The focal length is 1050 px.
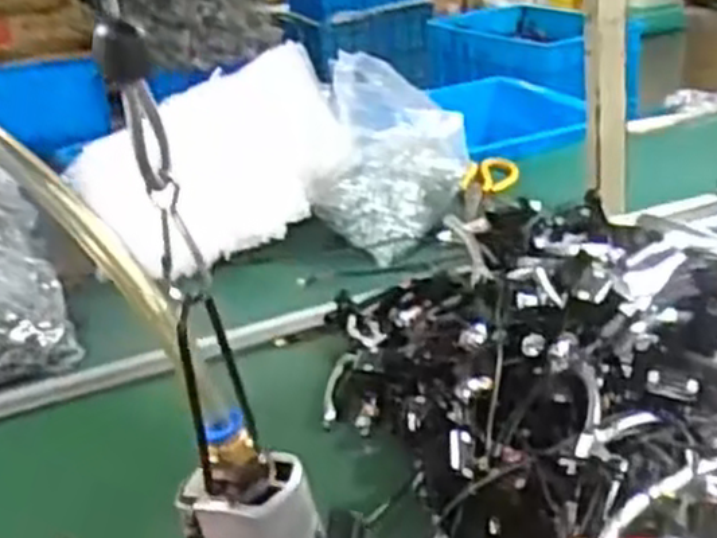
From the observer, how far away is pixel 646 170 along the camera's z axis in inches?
60.42

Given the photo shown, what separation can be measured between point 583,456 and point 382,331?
0.339m

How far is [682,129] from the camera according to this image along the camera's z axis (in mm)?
1587

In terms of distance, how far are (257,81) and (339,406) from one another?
55.1 cm

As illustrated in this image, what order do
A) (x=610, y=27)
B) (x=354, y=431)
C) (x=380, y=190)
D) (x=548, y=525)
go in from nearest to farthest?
(x=548, y=525) → (x=354, y=431) → (x=610, y=27) → (x=380, y=190)

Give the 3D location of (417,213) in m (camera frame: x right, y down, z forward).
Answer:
(0.070, -0.066, 1.229)

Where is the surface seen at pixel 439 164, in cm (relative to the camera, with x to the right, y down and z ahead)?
(9.9, -12.8, 128.1)

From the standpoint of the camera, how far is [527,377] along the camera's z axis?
810 mm

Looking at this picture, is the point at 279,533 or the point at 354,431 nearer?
the point at 279,533

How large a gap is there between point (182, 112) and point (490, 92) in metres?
0.792

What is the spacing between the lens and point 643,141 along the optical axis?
1571 mm

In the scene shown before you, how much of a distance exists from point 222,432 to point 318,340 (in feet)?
2.369

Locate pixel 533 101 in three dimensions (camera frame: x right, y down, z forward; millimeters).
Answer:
(323, -309, 1918)

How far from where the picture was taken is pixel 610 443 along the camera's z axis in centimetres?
71.7

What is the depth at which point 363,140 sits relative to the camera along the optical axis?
52.35 inches

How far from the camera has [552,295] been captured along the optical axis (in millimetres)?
885

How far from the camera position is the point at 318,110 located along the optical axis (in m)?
1.344

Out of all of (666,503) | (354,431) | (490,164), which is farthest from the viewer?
(490,164)

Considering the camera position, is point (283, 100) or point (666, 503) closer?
point (666, 503)

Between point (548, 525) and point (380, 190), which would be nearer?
point (548, 525)

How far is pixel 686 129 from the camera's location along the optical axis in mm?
1581

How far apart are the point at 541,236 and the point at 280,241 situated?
314mm

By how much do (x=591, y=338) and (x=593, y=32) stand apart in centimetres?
46.1
